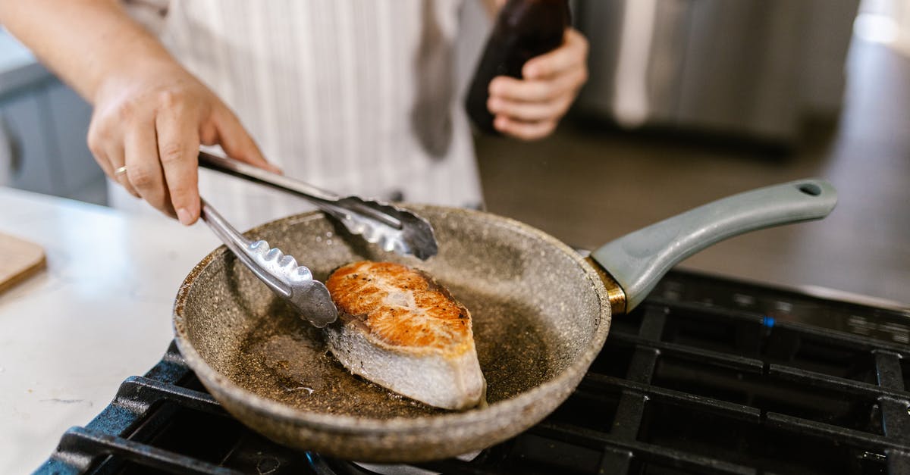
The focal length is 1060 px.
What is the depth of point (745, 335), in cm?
69.7
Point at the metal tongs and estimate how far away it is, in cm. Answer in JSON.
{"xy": [337, 207], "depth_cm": 71.0}
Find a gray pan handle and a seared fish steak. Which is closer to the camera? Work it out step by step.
Gray pan handle: pixel (707, 231), depth: about 66.4 cm
Seared fish steak: pixel (404, 334), depth: about 59.7 cm
Compare the depths: 59.7 < 66.4
Closer to the camera: seared fish steak
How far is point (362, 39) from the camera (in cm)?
93.6
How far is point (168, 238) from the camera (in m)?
0.825
